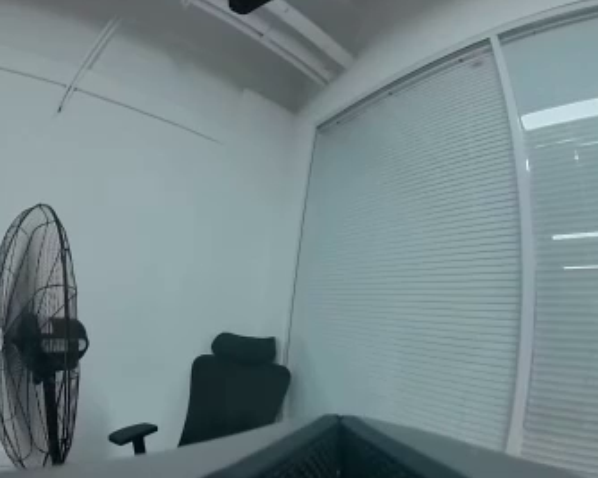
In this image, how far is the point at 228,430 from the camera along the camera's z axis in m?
1.105

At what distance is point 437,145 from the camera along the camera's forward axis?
3.221 feet

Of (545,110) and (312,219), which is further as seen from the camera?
(312,219)

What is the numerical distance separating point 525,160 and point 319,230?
39.07 inches

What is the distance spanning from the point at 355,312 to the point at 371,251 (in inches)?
10.54

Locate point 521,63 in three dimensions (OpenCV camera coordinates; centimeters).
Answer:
(79.5, -70.9, 75.2)

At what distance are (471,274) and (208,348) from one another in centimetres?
134.0

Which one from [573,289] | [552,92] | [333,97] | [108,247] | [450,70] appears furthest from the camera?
[333,97]

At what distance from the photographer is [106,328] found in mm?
1165

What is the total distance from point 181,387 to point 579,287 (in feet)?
5.667

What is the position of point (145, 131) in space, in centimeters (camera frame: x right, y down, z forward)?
(-86.6, -62.1, 145.1)

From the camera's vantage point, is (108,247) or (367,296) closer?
(367,296)

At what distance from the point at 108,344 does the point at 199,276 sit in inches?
23.04

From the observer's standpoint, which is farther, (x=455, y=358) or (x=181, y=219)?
(x=181, y=219)

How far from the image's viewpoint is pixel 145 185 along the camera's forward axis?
1410 millimetres

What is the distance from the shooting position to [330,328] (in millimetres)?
1174

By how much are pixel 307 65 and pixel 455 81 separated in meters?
1.050

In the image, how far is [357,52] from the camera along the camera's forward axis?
1647mm

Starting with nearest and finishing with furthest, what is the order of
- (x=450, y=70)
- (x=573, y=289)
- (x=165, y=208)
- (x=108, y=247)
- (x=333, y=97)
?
(x=573, y=289)
(x=450, y=70)
(x=108, y=247)
(x=165, y=208)
(x=333, y=97)

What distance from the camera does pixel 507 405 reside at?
0.520 m

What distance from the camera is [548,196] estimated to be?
0.601 m

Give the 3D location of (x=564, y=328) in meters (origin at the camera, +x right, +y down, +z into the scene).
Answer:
(0.683, 0.206, 0.474)

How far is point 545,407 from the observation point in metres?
0.441
